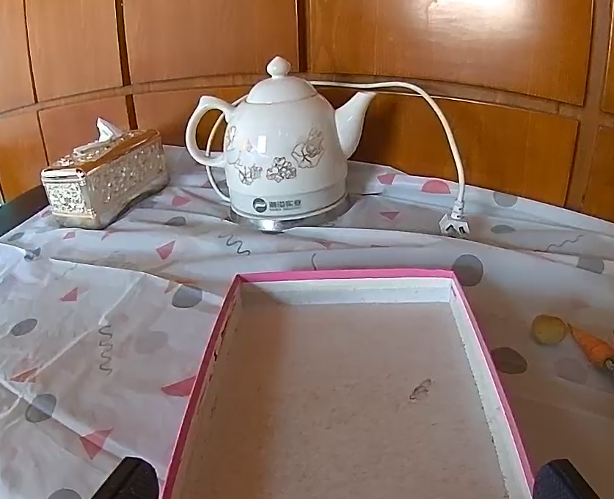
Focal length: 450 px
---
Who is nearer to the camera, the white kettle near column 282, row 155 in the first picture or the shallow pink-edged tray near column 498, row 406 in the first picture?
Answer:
The closer one is the shallow pink-edged tray.
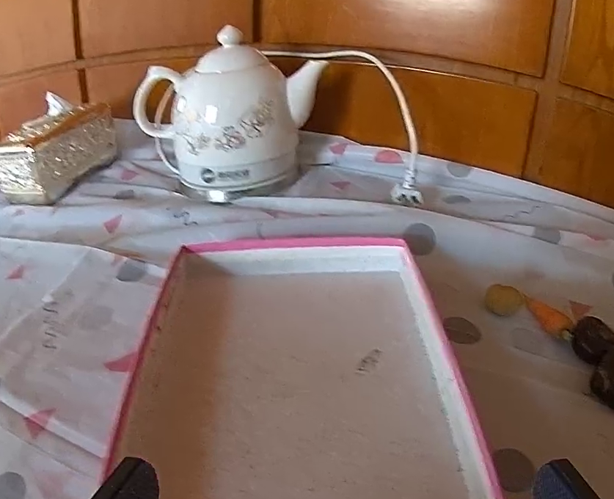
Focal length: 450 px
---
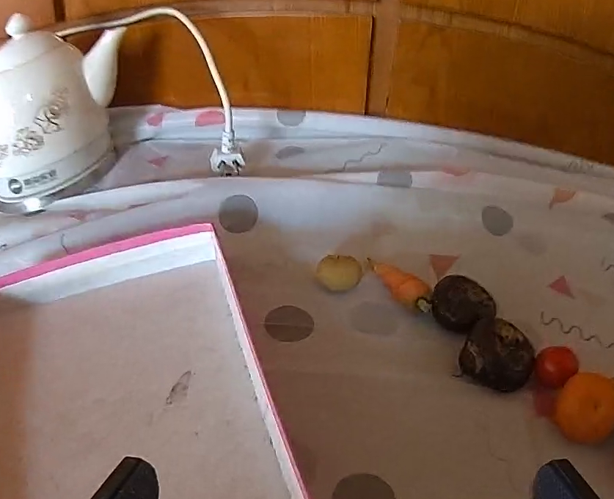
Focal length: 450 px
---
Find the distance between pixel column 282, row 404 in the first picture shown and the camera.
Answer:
28.9 cm.
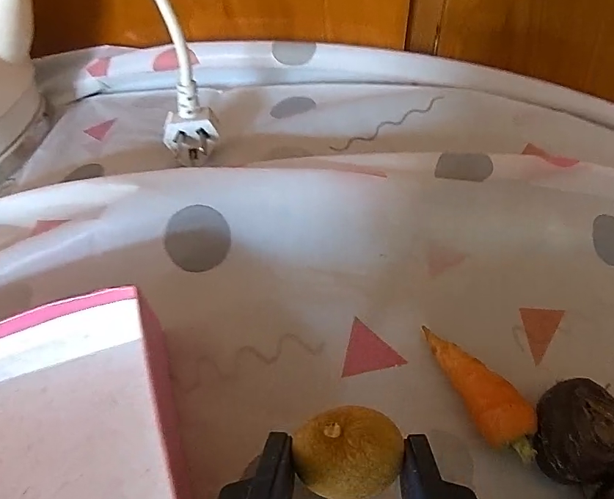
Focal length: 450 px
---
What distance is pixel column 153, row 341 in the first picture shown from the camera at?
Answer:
Roughly 36.6 cm from the viewpoint.
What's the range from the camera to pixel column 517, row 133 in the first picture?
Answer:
It's 51.7 cm away.
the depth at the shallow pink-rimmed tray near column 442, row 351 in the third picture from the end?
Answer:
Approximately 26.4 cm.
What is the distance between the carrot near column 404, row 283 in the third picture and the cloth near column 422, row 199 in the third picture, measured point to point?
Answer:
roughly 11.6 cm
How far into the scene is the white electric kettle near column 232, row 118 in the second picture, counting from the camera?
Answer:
The camera is 47.7 cm from the white electric kettle near column 232, row 118 in the second picture.
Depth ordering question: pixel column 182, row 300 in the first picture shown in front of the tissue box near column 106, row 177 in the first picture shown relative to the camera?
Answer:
Yes.
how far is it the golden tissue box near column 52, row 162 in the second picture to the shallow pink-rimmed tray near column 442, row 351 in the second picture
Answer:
~55.9 cm
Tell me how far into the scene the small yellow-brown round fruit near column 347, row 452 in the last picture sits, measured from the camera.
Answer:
Depth: 9.9 cm.
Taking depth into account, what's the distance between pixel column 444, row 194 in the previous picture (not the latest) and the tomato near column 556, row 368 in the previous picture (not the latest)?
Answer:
They're about 19.3 cm apart.
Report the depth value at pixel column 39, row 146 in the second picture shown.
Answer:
Close to 52.9 cm.
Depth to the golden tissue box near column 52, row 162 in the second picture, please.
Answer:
55.2 cm, roughly.
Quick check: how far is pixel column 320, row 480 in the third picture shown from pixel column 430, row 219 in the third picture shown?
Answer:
About 25.0 cm.
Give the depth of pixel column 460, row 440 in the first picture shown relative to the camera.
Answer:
Approximately 24.9 cm.
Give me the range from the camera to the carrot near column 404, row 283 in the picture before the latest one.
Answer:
Roughly 29.5 cm from the viewpoint.
